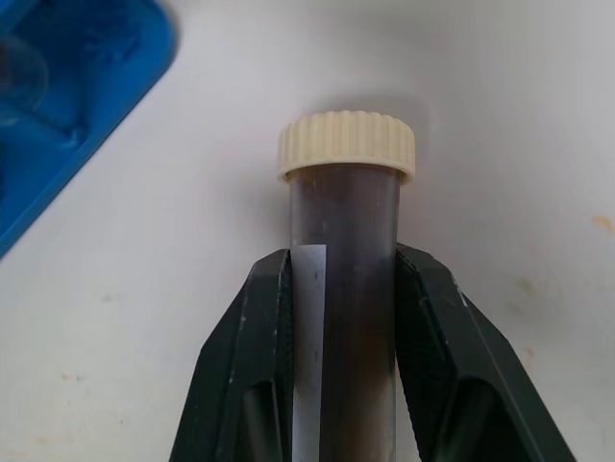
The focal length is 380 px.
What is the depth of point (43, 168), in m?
0.11
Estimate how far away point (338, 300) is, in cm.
7.8
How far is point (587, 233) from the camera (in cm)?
10.3
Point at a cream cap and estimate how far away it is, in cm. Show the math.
Pixel: (344, 137)
Edge pixels: (279, 145), (414, 147)
Apparent size = sqrt((414 - 279)**2 + (147 - 145)**2) = 135 px
True size ~ 3.1 cm
Distance from the camera = focal length * true size / apparent size = 380 * 3.1 / 135 = 8.7 cm
